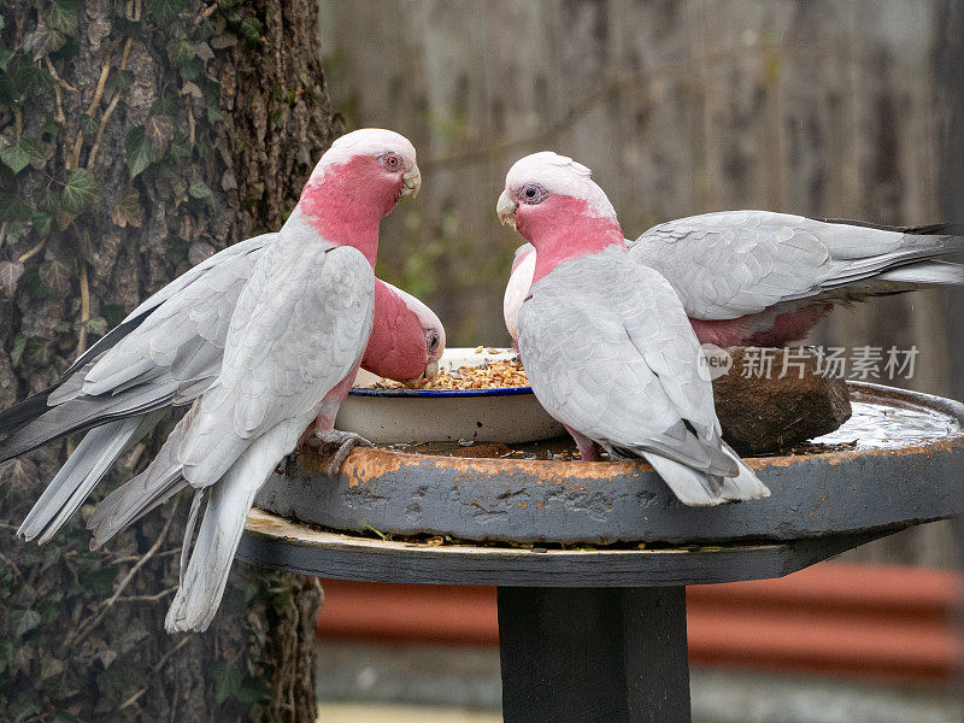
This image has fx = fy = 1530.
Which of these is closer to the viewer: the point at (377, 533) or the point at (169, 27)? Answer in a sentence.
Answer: The point at (377, 533) sits closer.
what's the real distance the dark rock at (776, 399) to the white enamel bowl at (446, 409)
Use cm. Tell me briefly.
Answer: About 24.7 cm, straight-line.
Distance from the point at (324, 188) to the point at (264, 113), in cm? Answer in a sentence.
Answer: My estimate is 34.9 cm.
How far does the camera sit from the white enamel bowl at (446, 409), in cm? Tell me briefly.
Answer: Somewhere near 113.1 cm.
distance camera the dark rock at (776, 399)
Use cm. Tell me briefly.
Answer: Roughly 102.7 cm from the viewpoint.
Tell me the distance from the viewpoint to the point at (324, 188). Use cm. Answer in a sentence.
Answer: It's 112.4 cm away.
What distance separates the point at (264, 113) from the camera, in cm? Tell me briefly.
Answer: Roughly 144.4 cm from the viewpoint.
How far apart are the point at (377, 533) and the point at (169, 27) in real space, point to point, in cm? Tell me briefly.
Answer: ~56.8 cm
